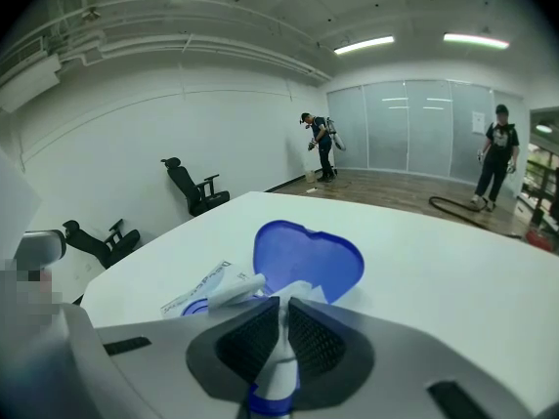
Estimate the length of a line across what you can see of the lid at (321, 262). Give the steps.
True size: about 10.2 cm
Endpoints: (253, 253), (364, 269)
Size in the image = sqrt((364 - 253)^2 + (269 - 253)^2) = 112 px
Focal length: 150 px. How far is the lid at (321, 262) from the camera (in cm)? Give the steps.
Distance from the camera = focal length * true size / size in the image = 150 * 10.2 / 112 = 13.7 cm
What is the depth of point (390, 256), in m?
0.155
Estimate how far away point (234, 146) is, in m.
2.298
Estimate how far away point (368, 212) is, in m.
0.245
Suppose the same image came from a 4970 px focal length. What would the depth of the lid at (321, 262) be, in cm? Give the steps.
Distance from the camera = focal length * true size / size in the image = 4970 * 10.2 / 112 = 452.6 cm
